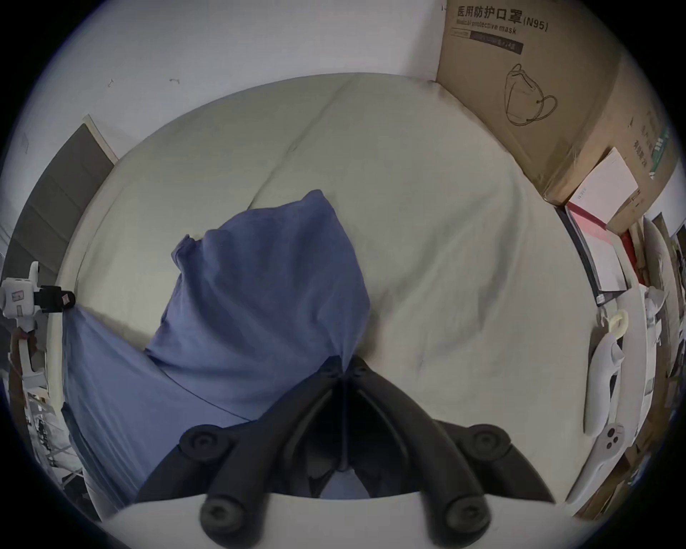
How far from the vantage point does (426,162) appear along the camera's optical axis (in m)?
0.201

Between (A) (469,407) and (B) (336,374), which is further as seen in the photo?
(A) (469,407)

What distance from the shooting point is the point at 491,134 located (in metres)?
0.256

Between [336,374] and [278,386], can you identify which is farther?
[278,386]

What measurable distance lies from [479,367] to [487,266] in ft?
0.275

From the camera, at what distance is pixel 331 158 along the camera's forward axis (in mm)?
205

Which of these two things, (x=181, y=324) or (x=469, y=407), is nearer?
(x=469, y=407)

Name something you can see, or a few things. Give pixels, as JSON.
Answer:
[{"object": "brown cardboard box", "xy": [538, 92]}]

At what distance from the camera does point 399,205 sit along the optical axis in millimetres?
173

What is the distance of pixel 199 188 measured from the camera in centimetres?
20.4

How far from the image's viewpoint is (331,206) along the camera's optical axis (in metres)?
0.172

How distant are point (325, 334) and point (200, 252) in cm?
13.7

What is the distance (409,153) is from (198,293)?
0.873ft

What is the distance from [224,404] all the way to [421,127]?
0.399 metres

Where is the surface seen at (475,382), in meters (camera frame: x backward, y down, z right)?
(-0.112, 0.077, 0.095)

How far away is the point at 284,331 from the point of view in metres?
0.134

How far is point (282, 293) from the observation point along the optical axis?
0.471 ft

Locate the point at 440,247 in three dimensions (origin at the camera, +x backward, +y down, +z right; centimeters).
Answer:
(-15.4, -2.2, 8.0)
